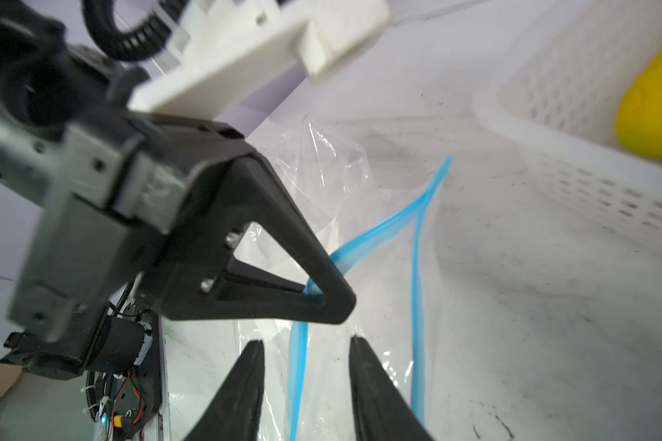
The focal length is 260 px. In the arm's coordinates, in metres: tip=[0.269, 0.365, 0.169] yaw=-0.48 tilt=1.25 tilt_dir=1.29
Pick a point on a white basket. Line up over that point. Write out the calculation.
White basket: at (548, 100)
Going straight down, the gripper lands at: (403, 400)
Gap right in the picture ≈ 0.164 m
Gap up in the picture ≈ 0.153 m
Picture right, in the arm's axes = (cos(yaw), sin(yaw)) = (cos(-0.48), sin(-0.48)) = (0.887, -0.462)
Picture up, in the arm's axes = (-sin(yaw), cos(yaw)) = (0.462, 0.887)
Move = gap right × picture right + gap up × picture up = 0.164 × (0.887, -0.462) + 0.153 × (0.462, 0.887) = (0.216, 0.060) m
Target = tip + move = (0.269, 0.365) + (0.216, 0.060) = (0.485, 0.425) m
Distance to move = √(0.216² + 0.060²) = 0.224 m
Lined up before moving (within 0.02 m)? 0.224 ≥ 0.02, so no
